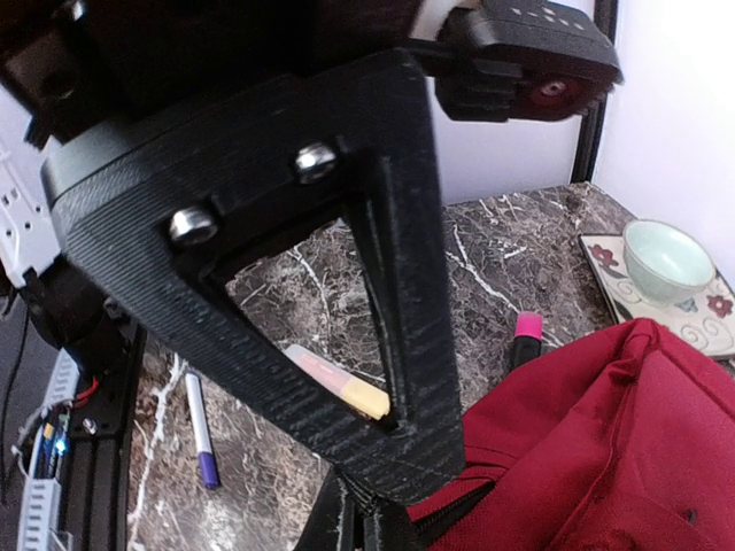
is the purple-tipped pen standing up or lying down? it's lying down on the table.
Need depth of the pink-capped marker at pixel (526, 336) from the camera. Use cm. It's about 34.5 cm away.
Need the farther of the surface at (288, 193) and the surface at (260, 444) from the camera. I'd go with the surface at (260, 444).
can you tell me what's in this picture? a black robot gripper is over a dark marbled tabletop with a few markers, a red fabric bag, and a pale green bowl on a flower-patterned plate.
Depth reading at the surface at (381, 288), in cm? It's roughly 7.0 cm from the lens.
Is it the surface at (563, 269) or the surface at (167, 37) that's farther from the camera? That's the surface at (563, 269).
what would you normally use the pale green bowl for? it's normally used for holding food or drink.
